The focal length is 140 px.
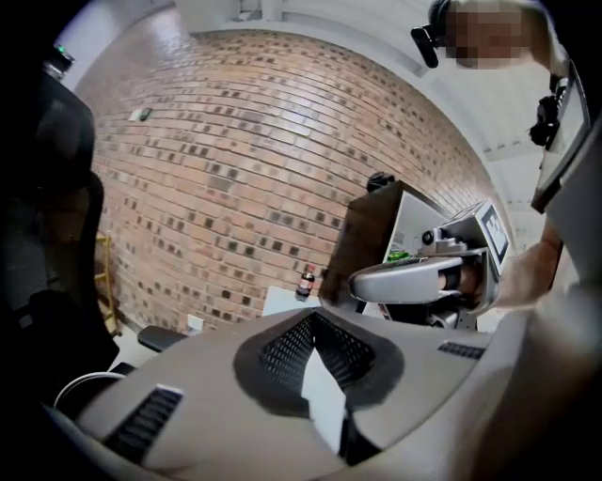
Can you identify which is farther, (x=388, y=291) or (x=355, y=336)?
(x=388, y=291)

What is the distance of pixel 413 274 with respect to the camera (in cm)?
8.6

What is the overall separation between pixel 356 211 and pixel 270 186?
378 millimetres

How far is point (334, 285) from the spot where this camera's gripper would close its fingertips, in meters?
0.433

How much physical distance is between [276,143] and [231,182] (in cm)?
26.7

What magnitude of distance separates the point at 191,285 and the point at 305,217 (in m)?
0.640

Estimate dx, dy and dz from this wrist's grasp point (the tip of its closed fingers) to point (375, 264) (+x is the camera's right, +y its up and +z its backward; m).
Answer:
(0.150, -0.014, -0.208)

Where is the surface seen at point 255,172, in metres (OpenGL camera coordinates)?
(-0.237, 0.281, -0.569)

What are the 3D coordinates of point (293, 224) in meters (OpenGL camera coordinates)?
(-0.072, 0.054, -0.615)

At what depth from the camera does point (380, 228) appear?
34.5cm

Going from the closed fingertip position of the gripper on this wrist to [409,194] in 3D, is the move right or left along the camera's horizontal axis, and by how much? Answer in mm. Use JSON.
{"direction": "right", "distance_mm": 253}

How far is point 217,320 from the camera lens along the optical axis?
580mm

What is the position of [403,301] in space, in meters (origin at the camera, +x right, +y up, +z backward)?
(0.067, -0.046, -0.085)

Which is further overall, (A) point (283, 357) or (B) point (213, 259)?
(B) point (213, 259)

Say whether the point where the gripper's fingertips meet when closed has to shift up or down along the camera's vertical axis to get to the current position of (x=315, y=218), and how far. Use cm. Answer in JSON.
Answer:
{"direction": "up", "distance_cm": 13.4}

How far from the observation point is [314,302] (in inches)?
22.99

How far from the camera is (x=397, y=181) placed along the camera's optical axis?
1.053ft

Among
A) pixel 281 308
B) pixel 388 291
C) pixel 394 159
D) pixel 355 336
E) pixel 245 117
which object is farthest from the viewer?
pixel 394 159

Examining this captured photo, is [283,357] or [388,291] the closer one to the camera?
[283,357]

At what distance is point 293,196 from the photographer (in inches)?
23.87

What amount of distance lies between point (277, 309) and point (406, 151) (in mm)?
1077

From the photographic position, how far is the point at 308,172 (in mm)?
607

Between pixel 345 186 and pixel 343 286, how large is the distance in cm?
45.2

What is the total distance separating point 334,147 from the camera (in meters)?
0.617

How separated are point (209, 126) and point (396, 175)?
1015mm

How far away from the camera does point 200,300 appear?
1.836 ft

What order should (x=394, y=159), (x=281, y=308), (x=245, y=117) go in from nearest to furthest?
(x=281, y=308) → (x=245, y=117) → (x=394, y=159)
